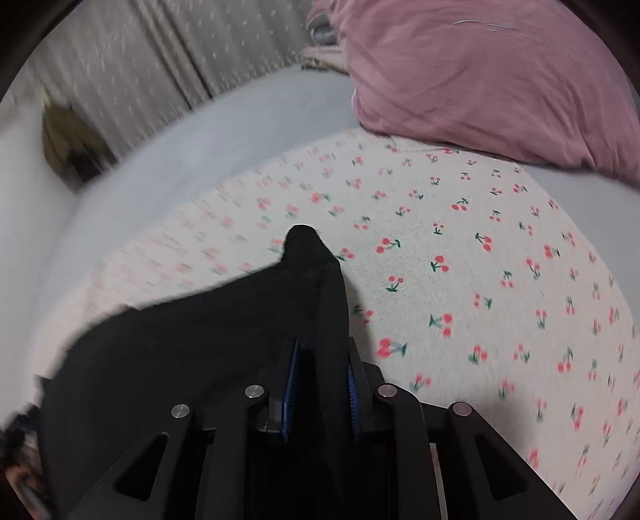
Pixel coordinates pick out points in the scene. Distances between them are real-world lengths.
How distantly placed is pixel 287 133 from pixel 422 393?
0.346 meters

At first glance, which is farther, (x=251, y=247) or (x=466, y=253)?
(x=251, y=247)

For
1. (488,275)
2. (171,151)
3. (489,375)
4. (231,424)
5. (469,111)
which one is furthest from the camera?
(171,151)

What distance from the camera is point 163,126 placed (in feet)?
4.221

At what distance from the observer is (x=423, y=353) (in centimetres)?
12.7

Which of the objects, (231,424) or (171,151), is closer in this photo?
(231,424)

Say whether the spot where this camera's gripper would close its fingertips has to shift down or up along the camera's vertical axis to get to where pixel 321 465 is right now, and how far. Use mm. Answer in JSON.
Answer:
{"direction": "down", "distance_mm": 44}

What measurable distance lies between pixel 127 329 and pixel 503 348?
29.5cm

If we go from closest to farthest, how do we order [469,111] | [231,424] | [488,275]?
[231,424] → [488,275] → [469,111]

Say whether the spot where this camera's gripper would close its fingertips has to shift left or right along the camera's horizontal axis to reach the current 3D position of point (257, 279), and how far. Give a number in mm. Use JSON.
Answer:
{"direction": "left", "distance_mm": 49}

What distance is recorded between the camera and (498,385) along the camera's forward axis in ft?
0.338

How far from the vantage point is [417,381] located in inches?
4.72

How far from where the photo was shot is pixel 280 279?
0.566ft

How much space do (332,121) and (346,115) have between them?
0.085ft

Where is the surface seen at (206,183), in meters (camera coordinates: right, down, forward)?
(-0.157, -0.131, 0.291)

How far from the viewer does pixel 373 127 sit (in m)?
0.247

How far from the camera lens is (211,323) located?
0.547 feet

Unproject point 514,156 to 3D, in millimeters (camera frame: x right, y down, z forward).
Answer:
(203, -131, 177)

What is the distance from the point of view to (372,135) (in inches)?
9.94

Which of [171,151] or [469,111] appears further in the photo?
[171,151]

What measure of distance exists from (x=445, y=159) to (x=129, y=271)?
382 mm

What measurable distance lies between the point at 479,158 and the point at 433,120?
2.45 inches

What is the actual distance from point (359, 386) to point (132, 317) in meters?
0.217

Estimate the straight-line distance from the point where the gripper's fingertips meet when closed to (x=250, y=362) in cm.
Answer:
5.0

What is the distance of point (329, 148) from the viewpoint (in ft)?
0.841

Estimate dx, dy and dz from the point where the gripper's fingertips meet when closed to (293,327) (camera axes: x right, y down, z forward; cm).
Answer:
(-1.8, -0.8, 1.9)

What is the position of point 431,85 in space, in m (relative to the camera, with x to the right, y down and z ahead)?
(0.114, -0.202, 0.179)
